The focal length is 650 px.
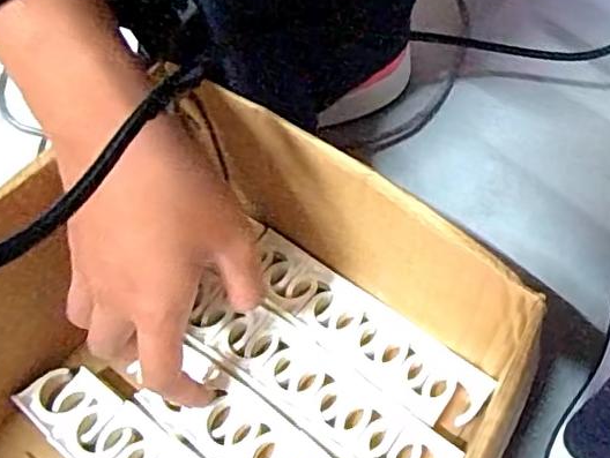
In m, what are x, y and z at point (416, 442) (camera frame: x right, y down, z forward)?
(0.058, 0.111, 0.326)

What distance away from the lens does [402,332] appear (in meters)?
0.36

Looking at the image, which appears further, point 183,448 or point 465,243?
point 183,448

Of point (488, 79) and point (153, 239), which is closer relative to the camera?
point (153, 239)

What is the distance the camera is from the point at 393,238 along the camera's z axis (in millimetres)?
311

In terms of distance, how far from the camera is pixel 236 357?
1.160 ft

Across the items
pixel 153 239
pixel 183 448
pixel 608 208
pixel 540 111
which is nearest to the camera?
pixel 153 239

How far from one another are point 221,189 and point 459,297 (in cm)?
12.1

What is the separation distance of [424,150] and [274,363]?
186 mm

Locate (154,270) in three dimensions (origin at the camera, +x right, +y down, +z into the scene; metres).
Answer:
(-0.060, 0.017, 0.269)

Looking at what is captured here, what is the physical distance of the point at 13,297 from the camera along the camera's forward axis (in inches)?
13.26

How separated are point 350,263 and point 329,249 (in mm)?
15

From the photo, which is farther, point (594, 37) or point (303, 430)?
point (594, 37)

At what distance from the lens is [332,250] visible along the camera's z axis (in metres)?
0.36

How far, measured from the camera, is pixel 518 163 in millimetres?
438

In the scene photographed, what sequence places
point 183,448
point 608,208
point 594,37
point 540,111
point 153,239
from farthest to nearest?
point 594,37 → point 540,111 → point 608,208 → point 183,448 → point 153,239

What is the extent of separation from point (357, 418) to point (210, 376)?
0.270 ft

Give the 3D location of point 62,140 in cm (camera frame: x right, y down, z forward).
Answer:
(-9.1, -3.3, 26.1)

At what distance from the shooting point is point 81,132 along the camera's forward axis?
0.26 meters

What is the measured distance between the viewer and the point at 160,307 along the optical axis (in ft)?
0.91

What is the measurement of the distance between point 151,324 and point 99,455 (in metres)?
0.10

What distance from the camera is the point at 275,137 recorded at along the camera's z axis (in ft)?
1.03
